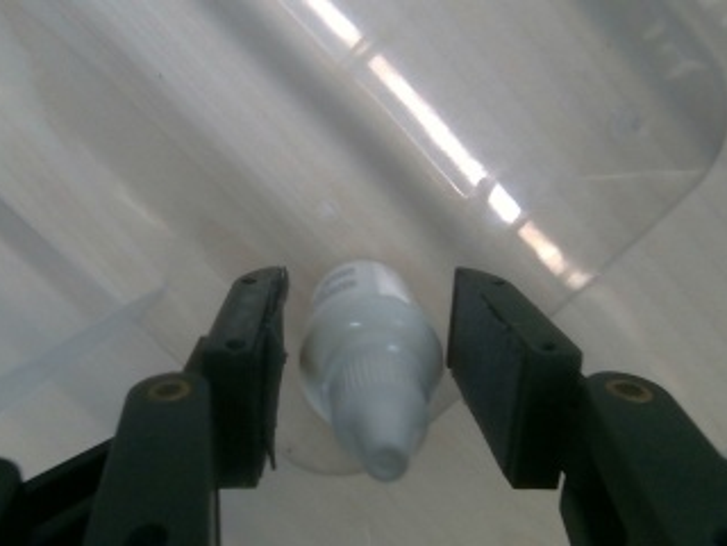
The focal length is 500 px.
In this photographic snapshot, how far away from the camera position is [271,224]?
0.149m

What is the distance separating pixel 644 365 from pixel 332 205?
0.113 metres

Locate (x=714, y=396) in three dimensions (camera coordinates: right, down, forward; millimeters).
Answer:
(115, 41, 171)

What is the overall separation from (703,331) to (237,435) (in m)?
0.158

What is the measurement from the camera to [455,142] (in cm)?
14.8

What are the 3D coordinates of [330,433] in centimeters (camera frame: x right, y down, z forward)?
(-1.1, 5.3, 16.5)

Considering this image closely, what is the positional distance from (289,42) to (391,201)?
0.178 feet

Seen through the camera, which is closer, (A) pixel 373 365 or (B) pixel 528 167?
(A) pixel 373 365

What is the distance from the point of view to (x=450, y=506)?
0.174m

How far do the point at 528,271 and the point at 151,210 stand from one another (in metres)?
0.118

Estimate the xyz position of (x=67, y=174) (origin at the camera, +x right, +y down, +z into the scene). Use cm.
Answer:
(-9.0, -3.0, 14.2)

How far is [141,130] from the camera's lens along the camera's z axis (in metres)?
0.141

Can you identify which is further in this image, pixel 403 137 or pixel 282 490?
pixel 282 490

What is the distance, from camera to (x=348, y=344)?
82 millimetres

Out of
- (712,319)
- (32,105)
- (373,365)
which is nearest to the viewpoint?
(373,365)

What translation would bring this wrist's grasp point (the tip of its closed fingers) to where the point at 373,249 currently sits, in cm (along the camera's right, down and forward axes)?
(0.4, -1.4, 4.0)

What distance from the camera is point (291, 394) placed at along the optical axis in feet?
0.527

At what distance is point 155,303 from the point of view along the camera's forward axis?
0.498 feet

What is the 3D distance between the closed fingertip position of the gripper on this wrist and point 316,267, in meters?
0.043

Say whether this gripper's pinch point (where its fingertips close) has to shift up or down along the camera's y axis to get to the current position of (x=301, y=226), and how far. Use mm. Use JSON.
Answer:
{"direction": "up", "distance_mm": 21}

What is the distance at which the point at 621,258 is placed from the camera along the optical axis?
0.523 feet

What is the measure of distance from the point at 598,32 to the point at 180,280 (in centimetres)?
14.3

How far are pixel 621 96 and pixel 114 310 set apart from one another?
16.6 cm

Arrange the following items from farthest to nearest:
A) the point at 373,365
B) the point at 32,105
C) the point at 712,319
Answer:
the point at 712,319 → the point at 32,105 → the point at 373,365

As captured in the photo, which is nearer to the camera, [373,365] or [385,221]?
[373,365]

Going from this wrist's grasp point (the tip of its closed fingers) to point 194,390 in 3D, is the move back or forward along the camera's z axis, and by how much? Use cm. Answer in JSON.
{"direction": "back", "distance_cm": 4.5}

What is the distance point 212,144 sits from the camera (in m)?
0.143
